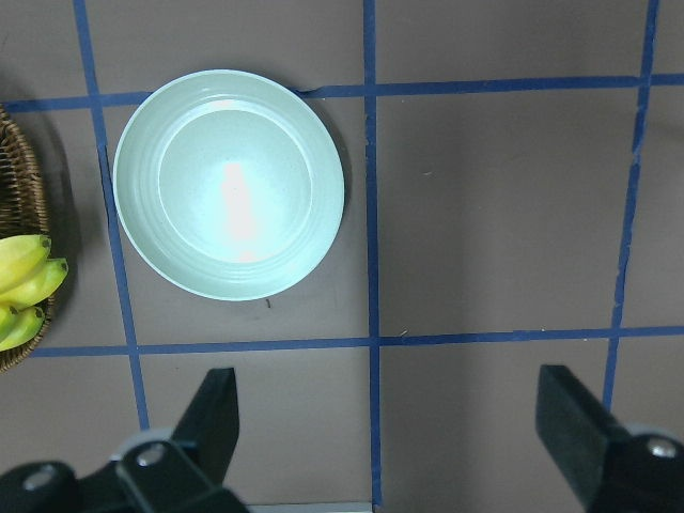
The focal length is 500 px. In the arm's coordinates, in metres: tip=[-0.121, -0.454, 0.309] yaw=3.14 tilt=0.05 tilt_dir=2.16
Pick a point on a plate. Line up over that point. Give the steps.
Plate: pixel (229, 182)
Going straight down, the gripper lands at: (361, 215)
Offset right in the image ≈ -0.117 m
Offset up in the image ≈ 0.034 m
Image right, in the arm's axes = (cos(yaw), sin(yaw)) = (cos(3.14), sin(3.14)) = (-1.000, 0.002)
Image up, in the arm's axes = (-sin(yaw), cos(yaw)) = (-0.002, -1.000)
Move = offset right × image right + offset up × image up = -0.117 × (-1.000, 0.002) + 0.034 × (-0.002, -1.000) = (0.117, -0.034) m
New position = tip + move = (-0.121, -0.454) + (0.117, -0.034) = (-0.004, -0.488) m
Distance to move = √(0.117² + (-0.034)²) = 0.122 m
Already lined up (within 0.02 m)? 0.122 ≥ 0.02, so no
